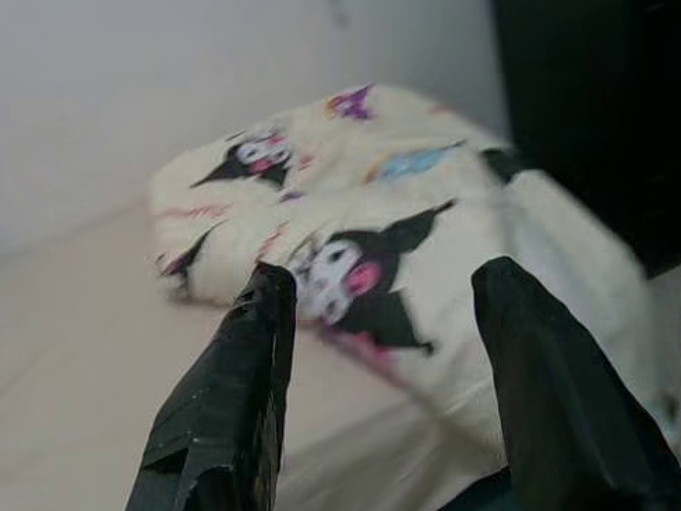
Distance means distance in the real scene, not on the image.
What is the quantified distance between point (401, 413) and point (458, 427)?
0.070 meters

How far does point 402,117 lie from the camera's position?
1.154 meters

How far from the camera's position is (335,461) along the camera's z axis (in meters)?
0.659

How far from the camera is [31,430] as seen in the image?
2.661ft

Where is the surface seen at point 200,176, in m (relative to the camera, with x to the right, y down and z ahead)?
(-0.289, -0.162, 1.168)

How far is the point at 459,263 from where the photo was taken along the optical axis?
2.071ft

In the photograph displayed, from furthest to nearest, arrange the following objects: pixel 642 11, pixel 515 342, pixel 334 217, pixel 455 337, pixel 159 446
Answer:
pixel 642 11, pixel 334 217, pixel 455 337, pixel 515 342, pixel 159 446

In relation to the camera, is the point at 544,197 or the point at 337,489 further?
the point at 544,197

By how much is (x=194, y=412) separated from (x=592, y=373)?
0.163 feet

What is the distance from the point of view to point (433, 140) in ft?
3.420

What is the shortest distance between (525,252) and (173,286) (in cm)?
53.6

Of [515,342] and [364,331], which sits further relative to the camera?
[364,331]

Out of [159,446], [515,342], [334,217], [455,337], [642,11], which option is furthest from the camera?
[642,11]

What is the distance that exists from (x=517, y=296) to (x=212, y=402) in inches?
1.97

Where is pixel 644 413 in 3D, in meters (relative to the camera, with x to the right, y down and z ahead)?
(0.037, 0.019, 0.071)

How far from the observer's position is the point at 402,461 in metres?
0.682

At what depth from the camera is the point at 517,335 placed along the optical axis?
88mm

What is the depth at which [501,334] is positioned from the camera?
0.093m

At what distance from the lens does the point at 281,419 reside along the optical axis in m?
0.087

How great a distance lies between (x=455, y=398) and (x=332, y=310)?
0.175 meters

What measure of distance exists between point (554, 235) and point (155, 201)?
2.574 ft

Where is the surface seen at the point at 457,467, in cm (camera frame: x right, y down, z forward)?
(14.1, 25.7, 70.8)
